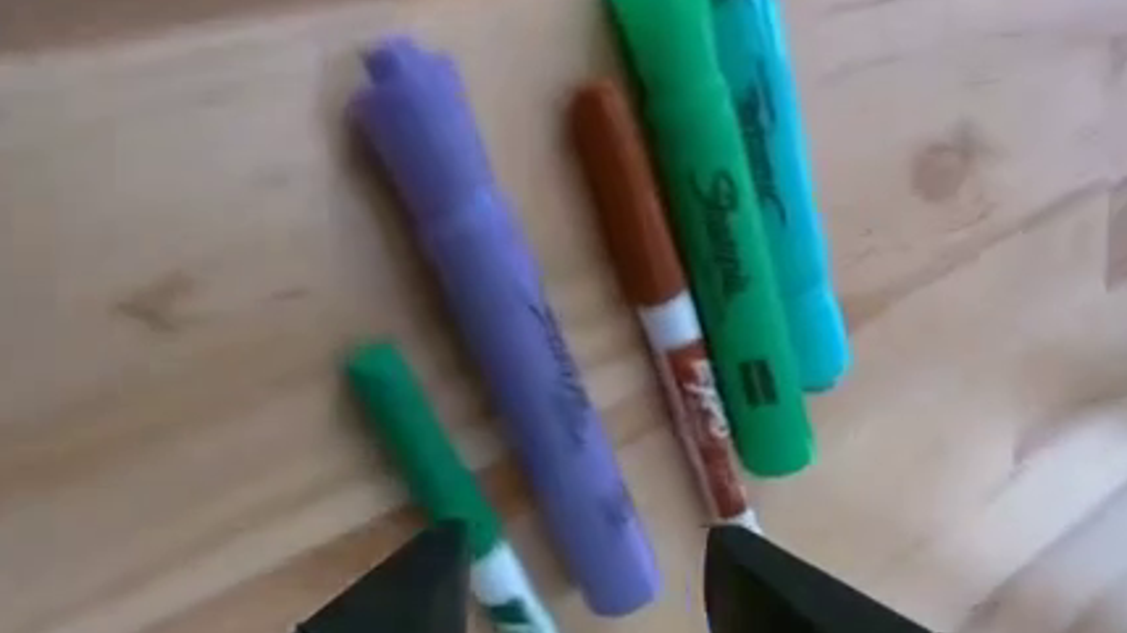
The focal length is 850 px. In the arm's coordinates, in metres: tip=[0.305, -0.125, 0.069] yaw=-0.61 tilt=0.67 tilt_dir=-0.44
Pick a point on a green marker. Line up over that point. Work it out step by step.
Green marker: pixel (710, 203)
Spot straight below the gripper: (365, 458)
Error right in the picture ~ 0.071 m
Error up in the picture ~ 0.046 m
Picture right, in the arm's axes = (cos(yaw), sin(yaw)) = (cos(-0.61), sin(-0.61)) = (0.820, -0.573)
Picture up, in the arm's axes = (-sin(yaw), cos(yaw)) = (0.573, 0.820)
Move = error right * picture right + error up * picture up = 0.071 * (0.820, -0.573) + 0.046 * (0.573, 0.820) = (0.085, -0.003) m
Target = tip + move = (0.305, -0.125) + (0.085, -0.003) = (0.390, -0.128) m
Distance to move = sqrt(0.085**2 + (-0.003)**2) = 0.085 m
Lined up to begin with (within 0.02 m)? 0.085 >= 0.02, so no
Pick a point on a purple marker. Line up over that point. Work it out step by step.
Purple marker: pixel (505, 358)
Spot straight below the gripper: (365, 458)
Error right in the picture ~ 0.023 m
Error up in the picture ~ 0.018 m
Picture right, in the arm's axes = (cos(yaw), sin(yaw)) = (cos(-0.61), sin(-0.61)) = (0.820, -0.573)
Picture up, in the arm's axes = (-sin(yaw), cos(yaw)) = (0.573, 0.820)
Move = error right * picture right + error up * picture up = 0.023 * (0.820, -0.573) + 0.018 * (0.573, 0.820) = (0.029, 0.002) m
Target = tip + move = (0.305, -0.125) + (0.029, 0.002) = (0.334, -0.123) m
Distance to move = sqrt(0.029**2 + 0.002**2) = 0.029 m
Lined up to begin with (within 0.02 m)? 0.029 >= 0.02, so no
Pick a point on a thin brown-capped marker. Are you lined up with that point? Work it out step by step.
Thin brown-capped marker: pixel (655, 295)
Spot straight below the gripper: (365, 458)
Error right in the picture ~ 0.063 m
Error up in the picture ~ 0.027 m
Picture right, in the arm's axes = (cos(yaw), sin(yaw)) = (cos(-0.61), sin(-0.61)) = (0.820, -0.573)
Picture up, in the arm's axes = (-sin(yaw), cos(yaw)) = (0.573, 0.820)
Move = error right * picture right + error up * picture up = 0.063 * (0.820, -0.573) + 0.027 * (0.573, 0.820) = (0.067, -0.014) m
Target = tip + move = (0.305, -0.125) + (0.067, -0.014) = (0.372, -0.139) m
Distance to move = sqrt(0.067**2 + (-0.014)**2) = 0.068 m
Lined up (within 0.02 m)? 0.068 >= 0.02, so no
